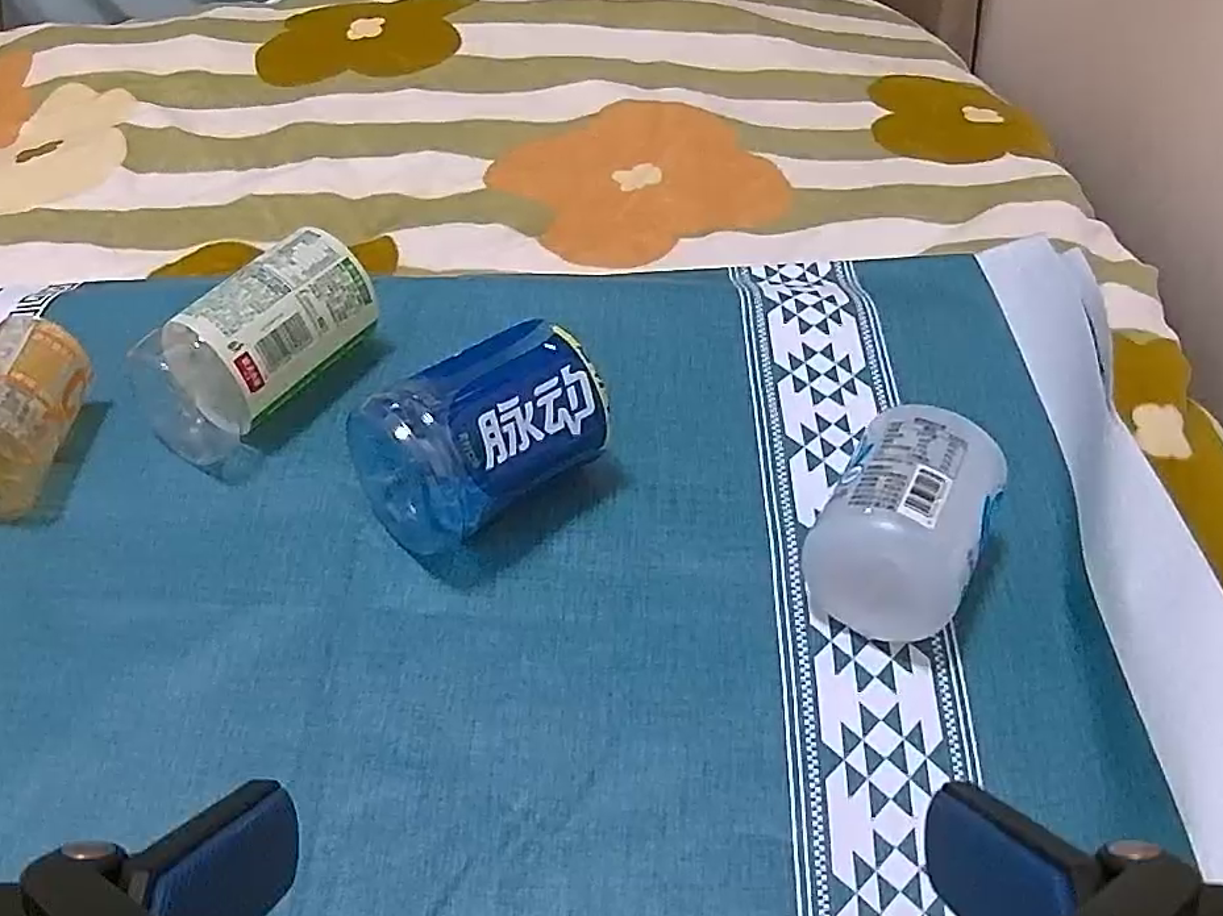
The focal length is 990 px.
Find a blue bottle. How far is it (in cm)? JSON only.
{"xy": [446, 446], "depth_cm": 34.0}
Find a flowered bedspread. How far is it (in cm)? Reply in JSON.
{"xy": [549, 120], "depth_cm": 94.8}
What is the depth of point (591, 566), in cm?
38.1
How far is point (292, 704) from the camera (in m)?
0.343
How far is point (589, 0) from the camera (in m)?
1.116
